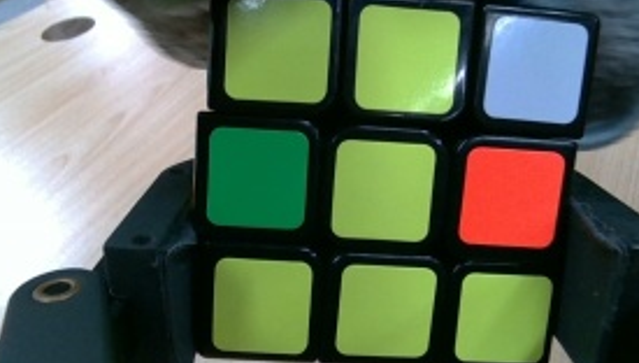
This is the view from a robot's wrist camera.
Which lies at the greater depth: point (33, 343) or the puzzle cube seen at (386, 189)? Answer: puzzle cube seen at (386, 189)
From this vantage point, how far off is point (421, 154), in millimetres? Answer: 80
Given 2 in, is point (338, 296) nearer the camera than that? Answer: nope
